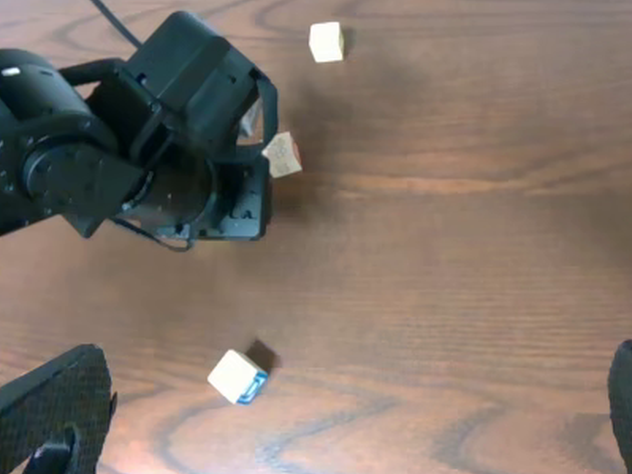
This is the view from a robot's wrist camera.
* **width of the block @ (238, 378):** 42 mm
